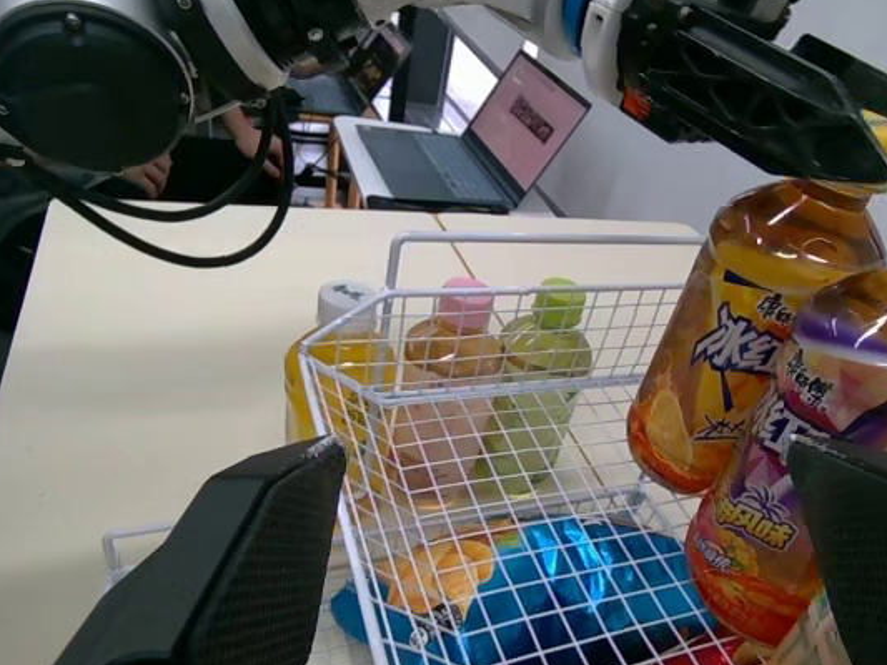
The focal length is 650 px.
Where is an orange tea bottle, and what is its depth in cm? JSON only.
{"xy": [789, 238], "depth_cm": 22.6}
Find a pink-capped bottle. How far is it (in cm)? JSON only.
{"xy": [448, 351], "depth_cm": 38.0}
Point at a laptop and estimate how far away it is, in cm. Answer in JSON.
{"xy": [486, 168], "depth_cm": 131.5}
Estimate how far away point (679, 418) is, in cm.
27.7
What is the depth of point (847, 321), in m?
0.186
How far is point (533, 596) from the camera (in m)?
0.297
